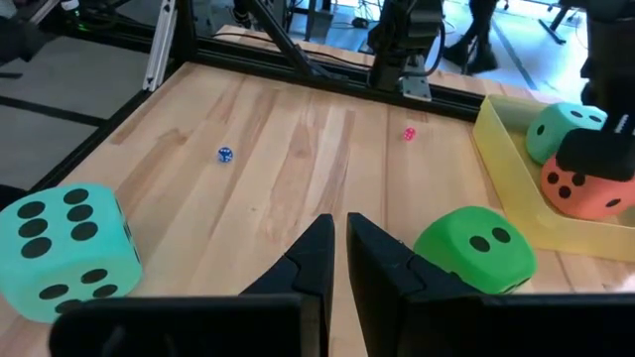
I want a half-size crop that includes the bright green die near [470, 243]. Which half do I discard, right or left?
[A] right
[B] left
B
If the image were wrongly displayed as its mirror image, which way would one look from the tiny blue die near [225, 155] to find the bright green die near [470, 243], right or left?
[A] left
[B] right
A
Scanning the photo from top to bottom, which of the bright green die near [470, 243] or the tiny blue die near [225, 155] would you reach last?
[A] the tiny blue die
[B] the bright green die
B
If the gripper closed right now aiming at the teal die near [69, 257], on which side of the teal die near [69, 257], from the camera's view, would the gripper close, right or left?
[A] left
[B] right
B
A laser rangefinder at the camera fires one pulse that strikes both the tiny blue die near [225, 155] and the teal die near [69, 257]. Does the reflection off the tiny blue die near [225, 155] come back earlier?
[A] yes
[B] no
B
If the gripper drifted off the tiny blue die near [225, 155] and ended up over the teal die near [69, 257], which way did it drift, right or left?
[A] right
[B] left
B
